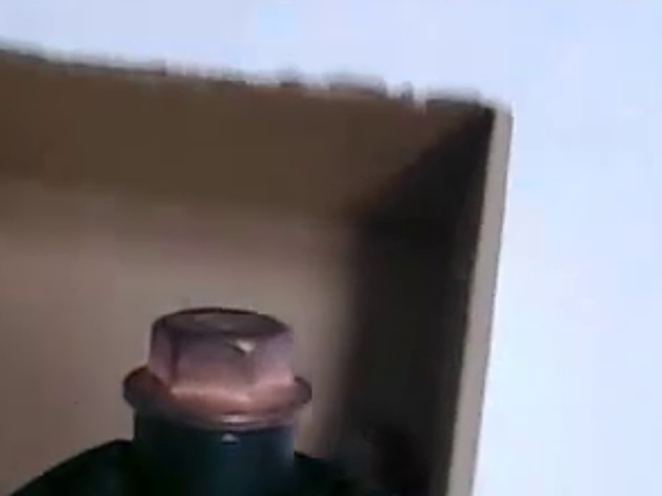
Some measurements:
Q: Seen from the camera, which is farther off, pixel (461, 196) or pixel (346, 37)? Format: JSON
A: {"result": "pixel (346, 37)"}
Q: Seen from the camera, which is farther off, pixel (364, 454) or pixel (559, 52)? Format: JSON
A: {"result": "pixel (559, 52)"}
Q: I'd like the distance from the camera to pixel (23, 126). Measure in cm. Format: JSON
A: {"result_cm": 26}
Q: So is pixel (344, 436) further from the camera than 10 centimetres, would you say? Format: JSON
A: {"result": true}
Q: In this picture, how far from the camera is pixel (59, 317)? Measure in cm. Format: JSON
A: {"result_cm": 26}
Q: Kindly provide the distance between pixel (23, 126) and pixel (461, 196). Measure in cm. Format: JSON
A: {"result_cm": 11}
